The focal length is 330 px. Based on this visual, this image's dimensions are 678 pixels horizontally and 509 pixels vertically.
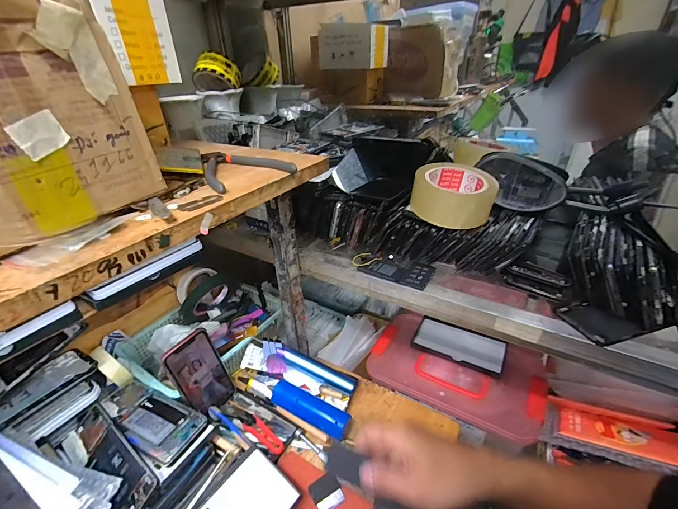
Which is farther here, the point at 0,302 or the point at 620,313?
the point at 620,313

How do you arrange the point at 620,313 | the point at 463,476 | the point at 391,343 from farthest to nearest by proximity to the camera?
1. the point at 391,343
2. the point at 620,313
3. the point at 463,476

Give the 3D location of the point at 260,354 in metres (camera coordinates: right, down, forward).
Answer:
(-0.145, 0.186, 0.607)

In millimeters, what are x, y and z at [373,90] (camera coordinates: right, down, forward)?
(93, -441, 877)

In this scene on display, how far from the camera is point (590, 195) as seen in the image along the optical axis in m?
0.518

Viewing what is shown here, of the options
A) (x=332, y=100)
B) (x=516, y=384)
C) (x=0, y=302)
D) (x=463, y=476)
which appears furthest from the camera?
(x=332, y=100)

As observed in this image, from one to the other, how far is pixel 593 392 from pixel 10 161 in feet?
2.617

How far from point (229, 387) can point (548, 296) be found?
0.506m

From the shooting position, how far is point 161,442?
0.447 m

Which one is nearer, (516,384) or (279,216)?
(279,216)

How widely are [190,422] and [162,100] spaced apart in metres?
0.550

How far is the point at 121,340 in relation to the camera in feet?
1.918

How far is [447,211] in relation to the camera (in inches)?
17.73

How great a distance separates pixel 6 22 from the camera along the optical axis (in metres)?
0.195

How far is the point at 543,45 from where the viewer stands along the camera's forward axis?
6.432 feet

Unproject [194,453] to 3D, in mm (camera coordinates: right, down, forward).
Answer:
(-201, 278, 456)

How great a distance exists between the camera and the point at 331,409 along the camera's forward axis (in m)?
0.505

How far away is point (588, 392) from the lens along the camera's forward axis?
56.8 centimetres

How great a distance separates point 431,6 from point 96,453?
1323mm

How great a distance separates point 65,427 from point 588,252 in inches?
28.63

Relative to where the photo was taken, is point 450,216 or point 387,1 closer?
point 450,216

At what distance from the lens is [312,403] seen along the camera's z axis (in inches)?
19.93

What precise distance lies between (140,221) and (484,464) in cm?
38.6
